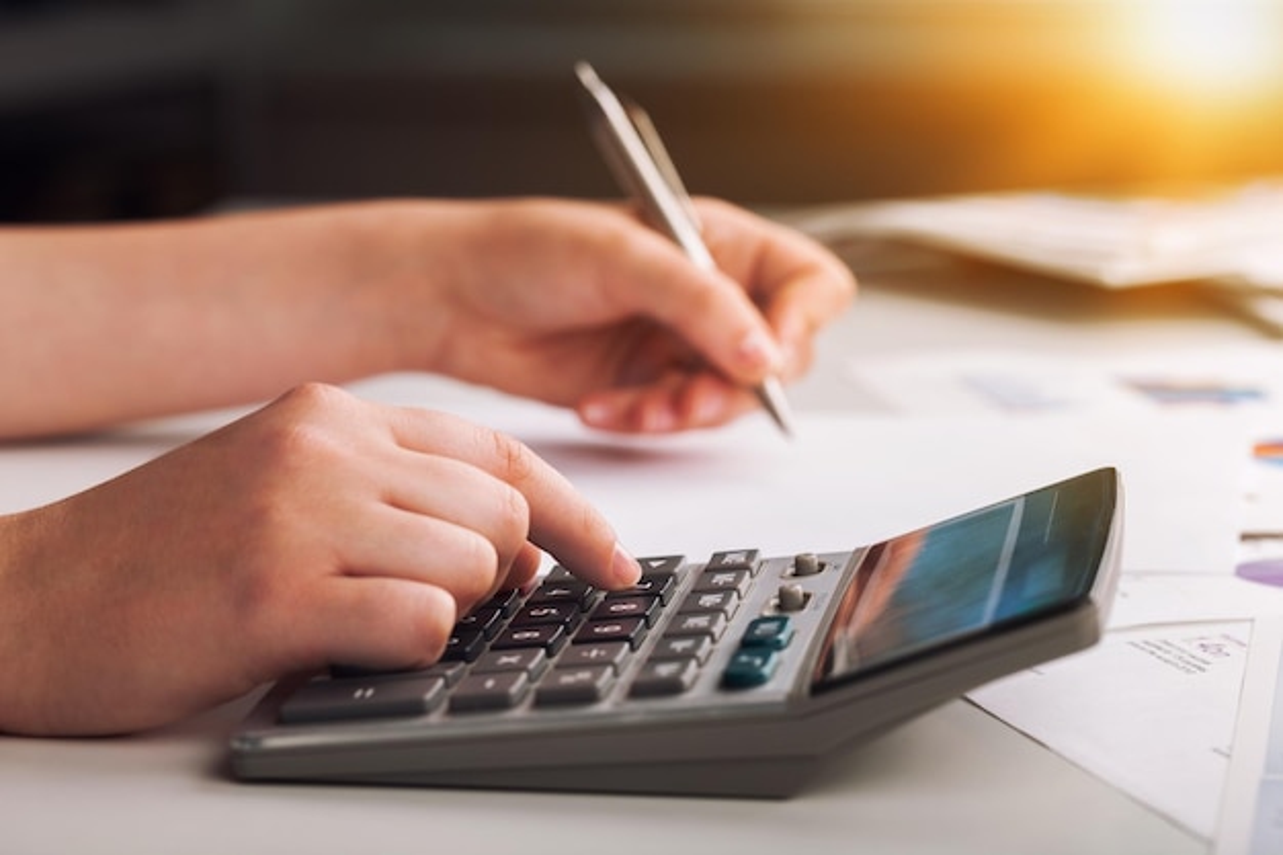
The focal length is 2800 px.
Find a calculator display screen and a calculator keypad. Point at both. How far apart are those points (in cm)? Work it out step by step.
Calculator display screen: pixel (970, 577), depth: about 57.4 cm
Calculator keypad: pixel (583, 644), depth: about 57.4 cm
Difference across the image: about 8.1 cm
Depth difference = 57.4 - 57.4 = 0.0 cm
Straight-line distance = sqrt(difference across the image^2 + depth difference^2) = sqrt(8.1^2 + 0.0^2) = 8.1 cm
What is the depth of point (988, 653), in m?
0.533
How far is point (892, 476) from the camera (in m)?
0.783
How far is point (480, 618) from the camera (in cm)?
59.8
